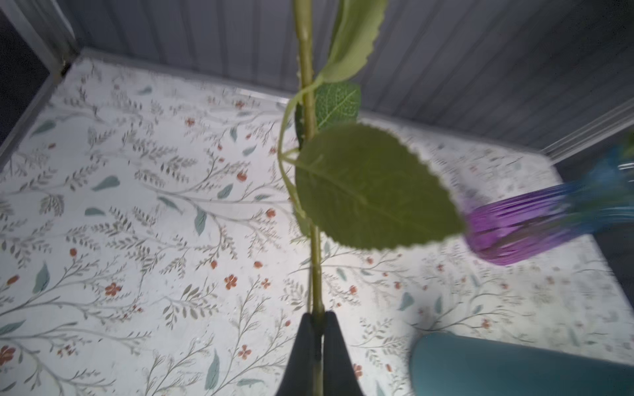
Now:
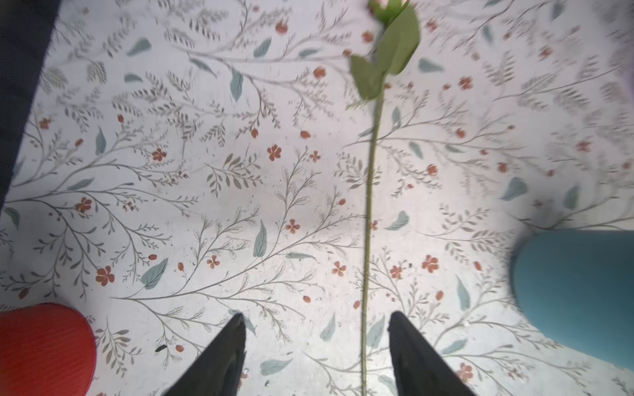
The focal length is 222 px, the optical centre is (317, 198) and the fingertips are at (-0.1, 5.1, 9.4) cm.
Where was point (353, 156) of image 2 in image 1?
[296, 282]
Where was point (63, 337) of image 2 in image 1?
out of view
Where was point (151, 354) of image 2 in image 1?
out of view
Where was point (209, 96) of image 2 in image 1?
[174, 231]
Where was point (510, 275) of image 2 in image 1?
[410, 371]
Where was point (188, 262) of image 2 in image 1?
out of view
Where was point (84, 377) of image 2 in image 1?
out of view
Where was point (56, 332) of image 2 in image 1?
out of view
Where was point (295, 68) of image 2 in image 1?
[251, 209]
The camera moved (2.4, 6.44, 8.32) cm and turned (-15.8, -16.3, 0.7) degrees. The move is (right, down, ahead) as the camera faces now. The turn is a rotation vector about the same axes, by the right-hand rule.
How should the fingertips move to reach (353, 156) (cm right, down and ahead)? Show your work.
Match in image 1: (296, 282)
Lens distortion: small, but non-square pixels can throw off triangulation
Depth by eye ≈ 24.5 cm
Right of the camera ≈ 3.9 cm
Down from the camera ≈ -4.3 cm
From the fingertips = (right, down, depth) - fingertips = (3.9, -4.3, 24.5) - (-0.1, 5.1, 9.4) = (4.0, -9.4, 15.1) cm
If I closed now, would that point be between the fingertips? no
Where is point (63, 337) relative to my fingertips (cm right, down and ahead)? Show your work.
Match in image 1: out of view, so can't triangulate
Depth by eye ≈ 19.4 cm
Right of the camera ≈ -22.3 cm
Down from the camera ≈ 11.4 cm
From the fingertips = (right, down, depth) - fingertips = (-22.3, 11.4, 19.4) - (-0.1, 5.1, 9.4) = (-22.2, 6.3, 10.0) cm
If I closed now, would that point be between the fingertips? no
